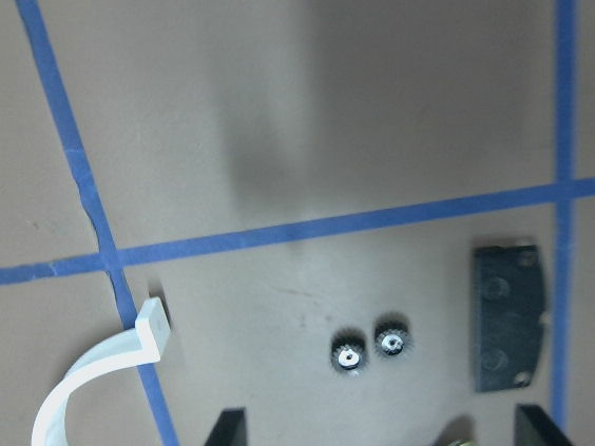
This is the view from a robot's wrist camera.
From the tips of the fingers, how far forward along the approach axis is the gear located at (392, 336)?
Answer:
Around 119 millimetres forward.
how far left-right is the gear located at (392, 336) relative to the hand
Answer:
It comes to 17 millimetres to the right.
